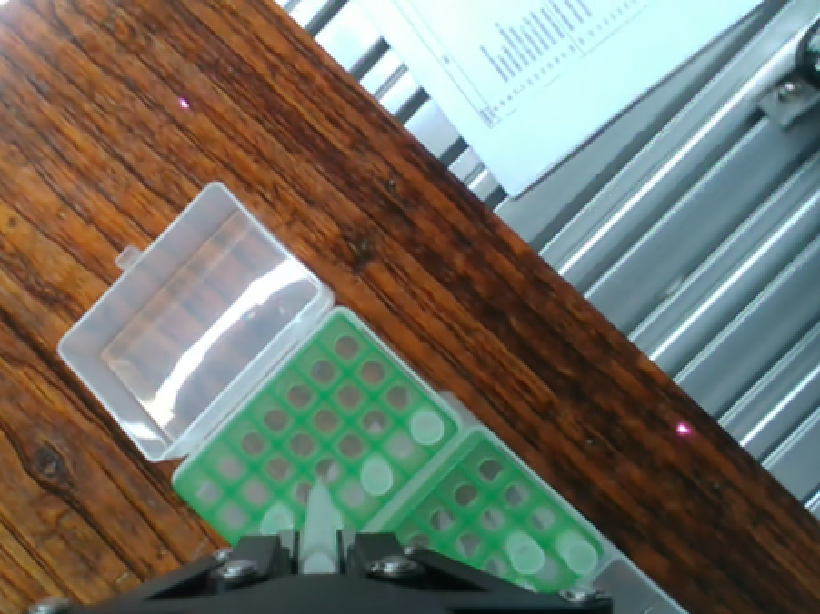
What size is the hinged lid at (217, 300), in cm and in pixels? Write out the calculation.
Real size: about 13.2 cm
Edges: (108, 408), (278, 241)
Size in the image = sqrt((278 - 108)^2 + (408 - 241)^2) = 238 px
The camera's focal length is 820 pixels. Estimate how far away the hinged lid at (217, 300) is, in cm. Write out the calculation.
Depth = focal length * real size / size in the image = 820 * 13.2 / 238 = 45.5 cm
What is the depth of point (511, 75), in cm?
51.5
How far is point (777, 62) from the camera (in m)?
0.510
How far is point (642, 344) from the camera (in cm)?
52.3
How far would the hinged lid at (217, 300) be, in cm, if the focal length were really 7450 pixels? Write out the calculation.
Depth = focal length * real size / size in the image = 7450 * 13.2 / 238 = 413.2 cm
